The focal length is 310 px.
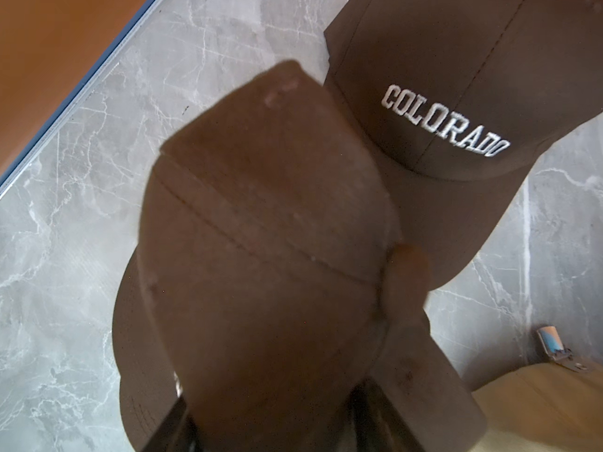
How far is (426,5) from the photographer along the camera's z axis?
0.571 ft

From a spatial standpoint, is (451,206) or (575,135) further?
(575,135)

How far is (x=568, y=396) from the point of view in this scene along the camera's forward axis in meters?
0.206

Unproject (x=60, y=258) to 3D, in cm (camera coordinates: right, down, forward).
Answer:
(-21.6, 2.7, 27.0)

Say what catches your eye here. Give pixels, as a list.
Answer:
- brown cap [262, 239]

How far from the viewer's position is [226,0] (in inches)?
10.47

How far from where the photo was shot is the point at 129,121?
0.268 meters

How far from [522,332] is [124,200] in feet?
1.110

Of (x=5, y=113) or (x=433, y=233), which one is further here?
(x=5, y=113)

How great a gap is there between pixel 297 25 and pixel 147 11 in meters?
0.138

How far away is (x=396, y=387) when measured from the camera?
9.5cm

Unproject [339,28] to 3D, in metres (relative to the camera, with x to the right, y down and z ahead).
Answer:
(0.029, -0.144, 0.240)

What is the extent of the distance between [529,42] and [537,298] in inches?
6.99

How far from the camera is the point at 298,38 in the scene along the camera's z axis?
26.2 centimetres

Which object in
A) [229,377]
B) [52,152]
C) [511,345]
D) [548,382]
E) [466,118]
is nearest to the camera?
[229,377]

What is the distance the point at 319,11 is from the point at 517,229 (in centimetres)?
23.1

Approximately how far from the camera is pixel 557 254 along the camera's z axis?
251 millimetres

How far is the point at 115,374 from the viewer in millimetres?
266
